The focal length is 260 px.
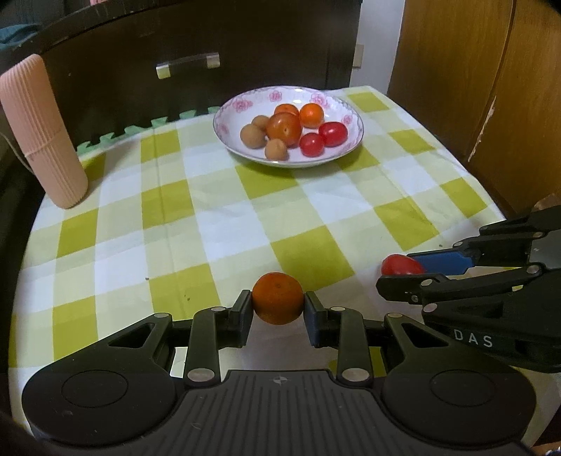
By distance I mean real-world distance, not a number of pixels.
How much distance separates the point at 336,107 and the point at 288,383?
35.2 cm

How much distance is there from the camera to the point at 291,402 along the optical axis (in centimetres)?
5.2

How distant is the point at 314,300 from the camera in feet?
0.43

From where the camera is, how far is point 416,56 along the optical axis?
2.128 feet

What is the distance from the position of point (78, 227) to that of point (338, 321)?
0.28 m

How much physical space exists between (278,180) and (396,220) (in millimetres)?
132

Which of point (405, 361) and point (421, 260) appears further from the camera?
point (421, 260)

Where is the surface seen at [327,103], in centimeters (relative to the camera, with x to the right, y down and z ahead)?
(6.7, -18.9, 33.3)

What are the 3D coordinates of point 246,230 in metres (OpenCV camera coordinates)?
(-0.031, -0.007, 0.239)

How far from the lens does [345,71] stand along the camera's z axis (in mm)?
384

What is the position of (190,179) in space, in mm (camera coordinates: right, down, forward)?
(-100, -64, 275)

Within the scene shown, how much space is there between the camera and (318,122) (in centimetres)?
31.2

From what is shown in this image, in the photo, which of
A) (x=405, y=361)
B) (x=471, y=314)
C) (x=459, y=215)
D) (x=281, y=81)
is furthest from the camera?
(x=281, y=81)

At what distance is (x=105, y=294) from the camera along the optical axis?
190 mm

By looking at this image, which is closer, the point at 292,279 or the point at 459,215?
the point at 292,279

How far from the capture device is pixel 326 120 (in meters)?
0.33

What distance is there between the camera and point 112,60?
0.25 m

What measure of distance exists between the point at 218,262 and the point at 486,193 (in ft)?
1.17

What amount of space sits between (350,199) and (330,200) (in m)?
0.02

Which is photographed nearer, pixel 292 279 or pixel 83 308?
pixel 292 279

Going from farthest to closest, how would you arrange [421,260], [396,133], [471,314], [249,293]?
[396,133]
[421,260]
[249,293]
[471,314]

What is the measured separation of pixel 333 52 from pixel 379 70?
61.4 cm

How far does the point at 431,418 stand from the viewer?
4.0 centimetres
